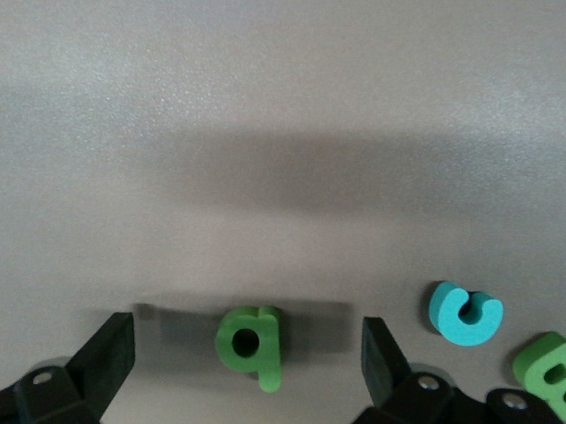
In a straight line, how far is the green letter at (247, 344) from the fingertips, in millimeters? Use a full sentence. From the end effector fingertips to the green letter at (247, 344) it is 10 mm.
